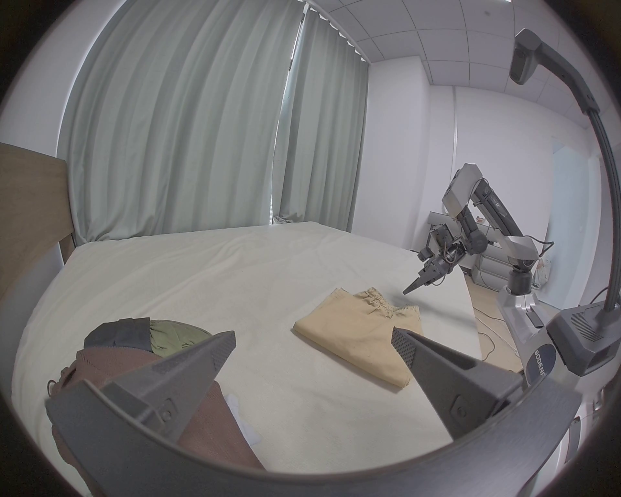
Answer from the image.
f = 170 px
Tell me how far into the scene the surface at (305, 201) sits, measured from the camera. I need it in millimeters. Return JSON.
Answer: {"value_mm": 1691}
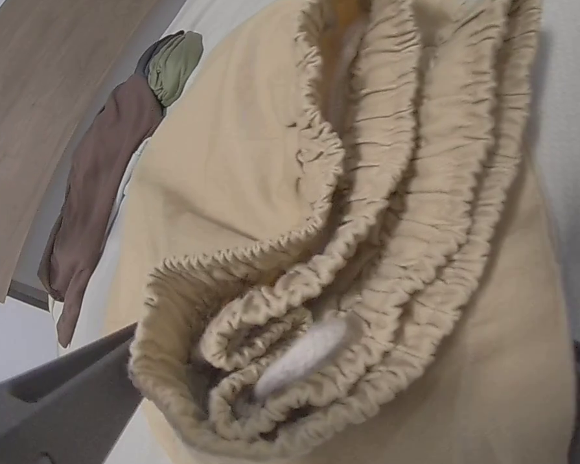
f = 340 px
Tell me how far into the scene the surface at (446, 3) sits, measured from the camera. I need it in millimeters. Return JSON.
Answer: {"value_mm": 106}
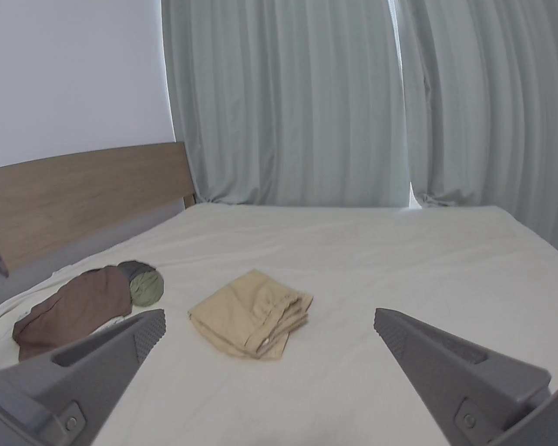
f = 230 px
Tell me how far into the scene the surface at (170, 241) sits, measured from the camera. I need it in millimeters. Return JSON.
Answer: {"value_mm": 993}
